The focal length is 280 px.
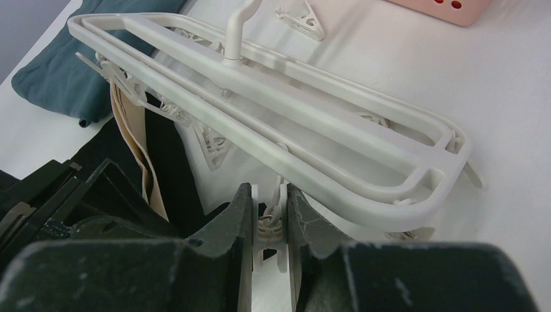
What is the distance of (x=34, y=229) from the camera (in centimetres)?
12.0

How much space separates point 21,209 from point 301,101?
0.162m

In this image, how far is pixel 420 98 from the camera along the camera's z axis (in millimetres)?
237

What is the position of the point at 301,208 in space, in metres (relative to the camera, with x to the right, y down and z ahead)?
(0.010, 0.019, 0.104)

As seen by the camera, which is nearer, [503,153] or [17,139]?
[503,153]

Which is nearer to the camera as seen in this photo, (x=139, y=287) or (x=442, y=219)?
(x=139, y=287)

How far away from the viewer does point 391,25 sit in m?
0.269

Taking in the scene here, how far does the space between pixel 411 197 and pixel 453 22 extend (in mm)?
198

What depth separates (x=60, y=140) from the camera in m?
0.379

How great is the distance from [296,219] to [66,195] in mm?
127

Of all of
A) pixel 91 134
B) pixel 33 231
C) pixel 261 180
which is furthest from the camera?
pixel 91 134

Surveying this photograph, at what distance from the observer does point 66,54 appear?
389 millimetres

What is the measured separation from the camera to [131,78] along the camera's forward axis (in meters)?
0.237

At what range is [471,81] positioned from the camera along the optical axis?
0.227m

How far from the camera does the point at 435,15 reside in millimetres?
250

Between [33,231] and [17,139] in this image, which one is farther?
[17,139]

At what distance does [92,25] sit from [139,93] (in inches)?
2.78

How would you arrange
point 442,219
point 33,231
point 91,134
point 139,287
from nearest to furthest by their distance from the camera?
1. point 139,287
2. point 33,231
3. point 442,219
4. point 91,134

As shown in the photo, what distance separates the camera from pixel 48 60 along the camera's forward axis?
15.87 inches

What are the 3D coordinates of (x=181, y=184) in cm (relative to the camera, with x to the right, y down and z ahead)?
(-9.1, 2.7, 27.1)

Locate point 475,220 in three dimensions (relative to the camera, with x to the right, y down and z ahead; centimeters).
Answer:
(14.0, 4.5, 19.6)

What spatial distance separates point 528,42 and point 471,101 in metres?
0.065

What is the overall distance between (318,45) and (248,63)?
0.075 meters
